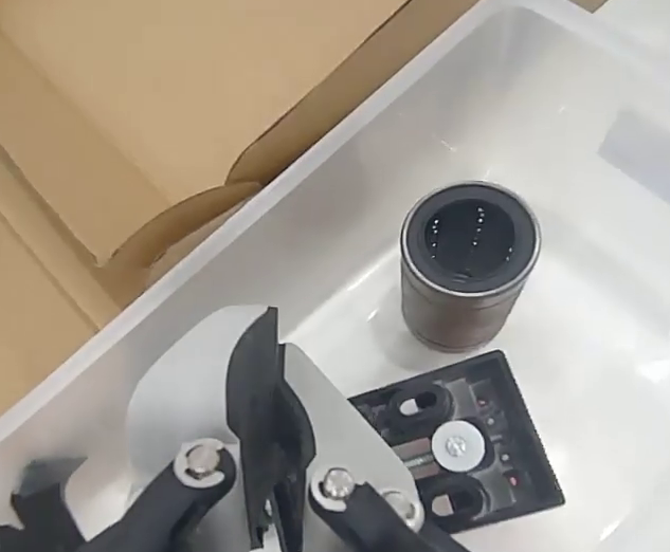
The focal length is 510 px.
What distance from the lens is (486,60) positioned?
23.2 centimetres

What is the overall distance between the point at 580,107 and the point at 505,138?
0.043m

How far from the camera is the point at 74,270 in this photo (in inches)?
9.01

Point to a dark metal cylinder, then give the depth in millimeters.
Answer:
(470, 270), 199 millimeters

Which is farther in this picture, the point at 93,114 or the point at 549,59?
the point at 93,114

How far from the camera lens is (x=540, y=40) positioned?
220 mm

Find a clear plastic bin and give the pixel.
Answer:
[517, 0]

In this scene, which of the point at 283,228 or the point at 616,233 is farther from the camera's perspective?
the point at 616,233

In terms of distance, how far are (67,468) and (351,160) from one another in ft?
0.592

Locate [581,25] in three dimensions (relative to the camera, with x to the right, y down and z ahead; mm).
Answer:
(90, -92, 208)

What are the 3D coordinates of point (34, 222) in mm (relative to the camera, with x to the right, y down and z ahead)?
(-151, -28, 245)

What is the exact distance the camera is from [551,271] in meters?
0.267

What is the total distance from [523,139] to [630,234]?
68mm

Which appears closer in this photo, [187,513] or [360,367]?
[187,513]

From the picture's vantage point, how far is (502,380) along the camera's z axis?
0.191 metres

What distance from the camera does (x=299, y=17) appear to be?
0.282 metres

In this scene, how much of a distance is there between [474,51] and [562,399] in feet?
0.511

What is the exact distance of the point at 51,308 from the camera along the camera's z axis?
0.969 ft

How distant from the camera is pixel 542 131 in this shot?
0.825ft
